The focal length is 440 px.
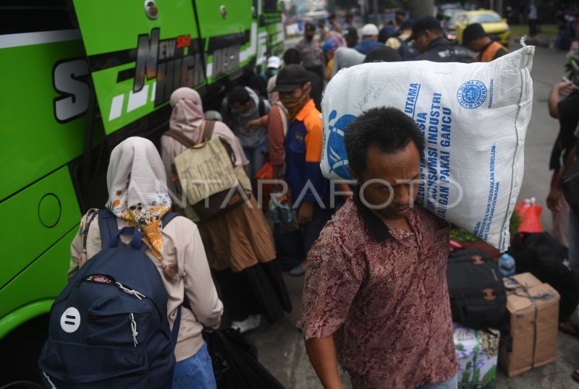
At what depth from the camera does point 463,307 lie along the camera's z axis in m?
2.54

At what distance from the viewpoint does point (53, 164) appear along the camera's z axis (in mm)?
2264

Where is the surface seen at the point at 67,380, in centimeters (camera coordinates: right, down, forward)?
(-71, 60, 141)

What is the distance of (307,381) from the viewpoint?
2930 millimetres

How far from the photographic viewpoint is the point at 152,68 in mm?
3113

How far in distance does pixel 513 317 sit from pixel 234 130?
325cm

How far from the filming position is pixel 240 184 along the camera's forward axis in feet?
9.78

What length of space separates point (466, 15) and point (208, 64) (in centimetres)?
1911

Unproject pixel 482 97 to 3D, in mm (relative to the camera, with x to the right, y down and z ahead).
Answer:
(603, -302, 1377)

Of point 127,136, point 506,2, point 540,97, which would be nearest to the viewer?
point 127,136

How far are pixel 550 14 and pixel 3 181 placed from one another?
112 feet

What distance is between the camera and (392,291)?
1.42 m

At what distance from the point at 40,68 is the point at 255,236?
1661 mm

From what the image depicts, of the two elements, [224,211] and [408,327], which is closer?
[408,327]

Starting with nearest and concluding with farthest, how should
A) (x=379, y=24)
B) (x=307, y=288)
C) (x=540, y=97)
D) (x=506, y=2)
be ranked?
(x=307, y=288) < (x=540, y=97) < (x=379, y=24) < (x=506, y=2)

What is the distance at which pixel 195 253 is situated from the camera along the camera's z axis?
1892mm

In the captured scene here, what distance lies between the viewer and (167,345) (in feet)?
5.29

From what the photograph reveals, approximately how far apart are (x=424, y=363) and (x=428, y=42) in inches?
150

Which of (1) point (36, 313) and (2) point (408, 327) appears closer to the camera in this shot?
(2) point (408, 327)

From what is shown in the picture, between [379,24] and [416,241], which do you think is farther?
[379,24]

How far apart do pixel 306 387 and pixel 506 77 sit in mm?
2305

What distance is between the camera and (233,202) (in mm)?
2914

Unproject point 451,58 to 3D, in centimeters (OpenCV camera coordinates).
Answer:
(131, -110, 357)
